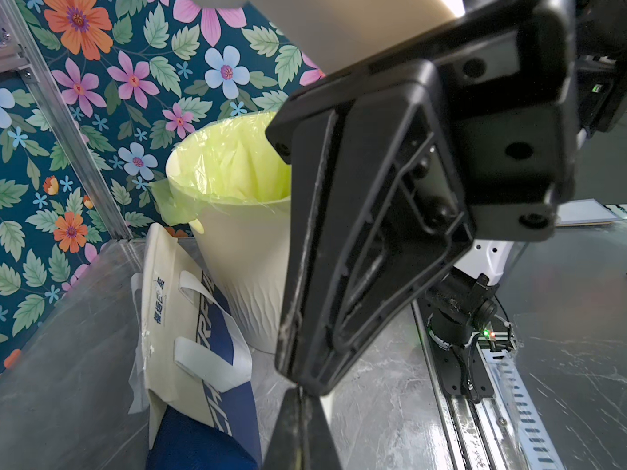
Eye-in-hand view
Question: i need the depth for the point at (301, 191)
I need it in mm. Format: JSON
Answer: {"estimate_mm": 97}

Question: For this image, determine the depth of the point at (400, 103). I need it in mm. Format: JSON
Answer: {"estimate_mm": 87}

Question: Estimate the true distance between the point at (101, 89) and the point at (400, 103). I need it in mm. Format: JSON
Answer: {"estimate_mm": 712}

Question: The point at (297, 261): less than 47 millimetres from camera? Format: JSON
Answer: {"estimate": false}

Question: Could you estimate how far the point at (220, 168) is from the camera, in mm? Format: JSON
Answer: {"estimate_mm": 474}

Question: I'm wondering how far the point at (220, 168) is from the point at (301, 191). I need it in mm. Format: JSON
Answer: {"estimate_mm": 414}

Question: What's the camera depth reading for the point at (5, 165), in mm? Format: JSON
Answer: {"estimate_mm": 516}

